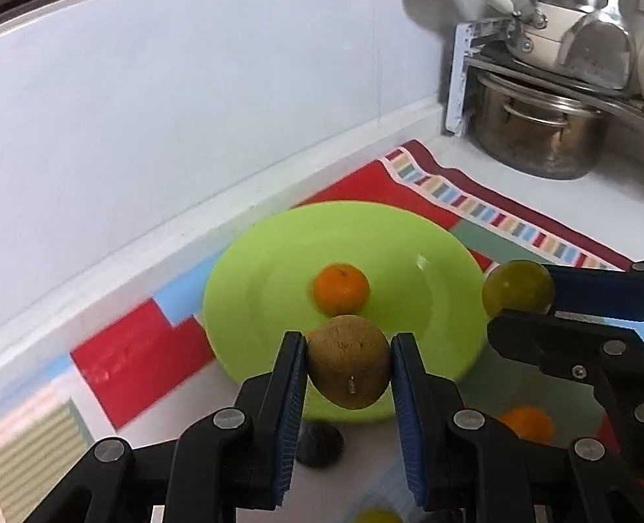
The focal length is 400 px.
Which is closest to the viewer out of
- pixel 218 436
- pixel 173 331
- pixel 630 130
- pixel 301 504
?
pixel 218 436

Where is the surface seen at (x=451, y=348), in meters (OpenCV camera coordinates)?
(0.088, 0.060, 0.261)

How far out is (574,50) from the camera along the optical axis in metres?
0.337

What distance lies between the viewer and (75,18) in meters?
0.177

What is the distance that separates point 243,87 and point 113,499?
303 mm

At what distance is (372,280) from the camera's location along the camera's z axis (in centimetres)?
32.4

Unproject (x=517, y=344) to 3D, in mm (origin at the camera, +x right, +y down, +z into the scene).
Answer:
(64, 28, 120)

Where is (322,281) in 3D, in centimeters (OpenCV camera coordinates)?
(0.0, 1.5, 28.9)

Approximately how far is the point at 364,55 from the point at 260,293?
26.0 cm

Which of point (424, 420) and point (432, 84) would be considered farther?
point (432, 84)

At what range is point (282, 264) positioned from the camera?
0.338 m

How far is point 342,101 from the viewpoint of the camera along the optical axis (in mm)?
386

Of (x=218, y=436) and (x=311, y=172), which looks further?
(x=311, y=172)

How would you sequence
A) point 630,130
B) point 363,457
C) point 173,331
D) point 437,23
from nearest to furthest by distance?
point 363,457, point 173,331, point 437,23, point 630,130

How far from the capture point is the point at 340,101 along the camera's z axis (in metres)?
0.384

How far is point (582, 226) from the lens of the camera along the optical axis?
0.373 meters

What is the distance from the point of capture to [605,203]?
0.403m

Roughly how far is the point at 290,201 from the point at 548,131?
0.309 m

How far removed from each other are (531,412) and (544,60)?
391 mm

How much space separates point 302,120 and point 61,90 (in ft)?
0.731

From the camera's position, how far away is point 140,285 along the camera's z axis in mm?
296

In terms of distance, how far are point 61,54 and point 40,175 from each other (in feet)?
0.259
